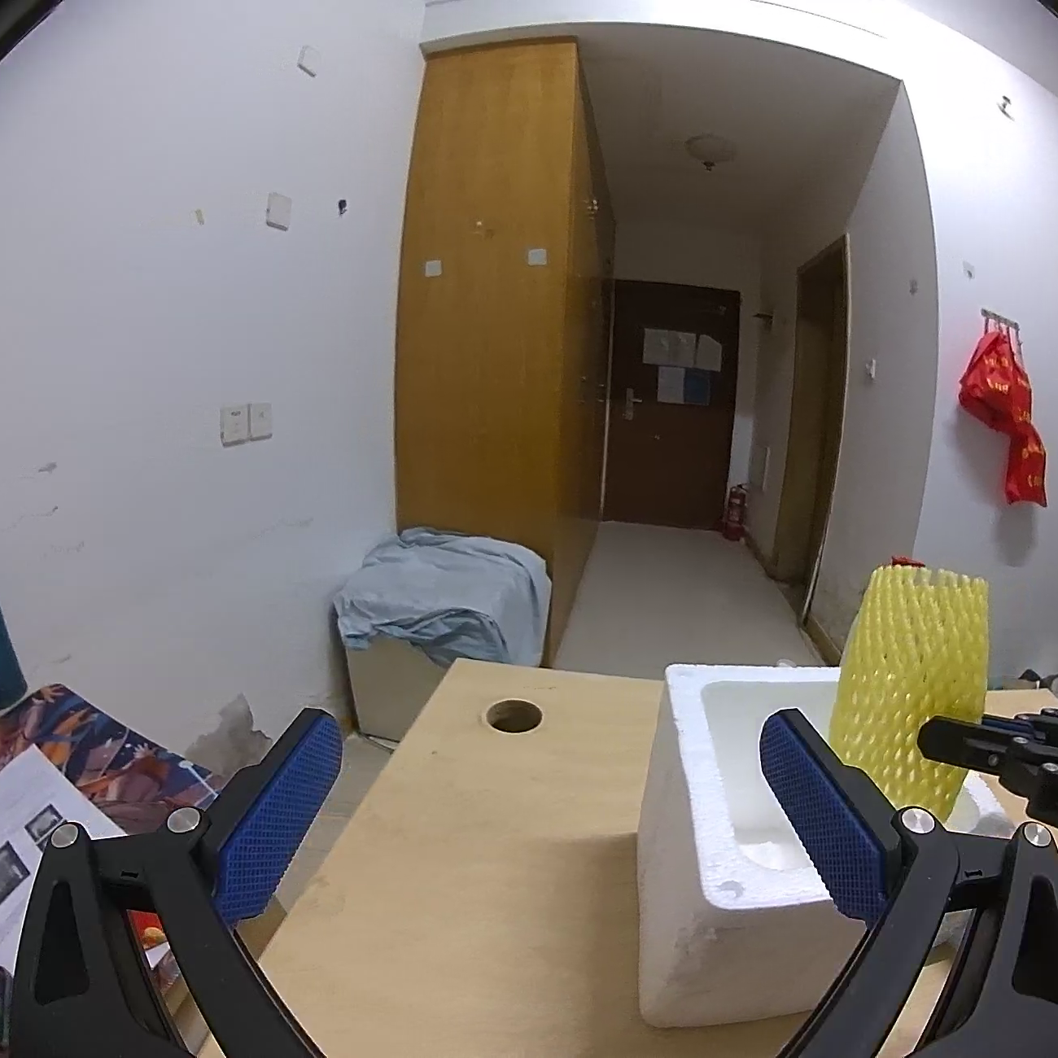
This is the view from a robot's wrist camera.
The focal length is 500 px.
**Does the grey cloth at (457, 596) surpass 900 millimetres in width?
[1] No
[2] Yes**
[1] No

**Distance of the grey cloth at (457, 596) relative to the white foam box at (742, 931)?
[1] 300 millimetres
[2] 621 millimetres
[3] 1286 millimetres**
[3] 1286 millimetres

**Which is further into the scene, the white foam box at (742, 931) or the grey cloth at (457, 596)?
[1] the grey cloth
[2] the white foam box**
[1] the grey cloth

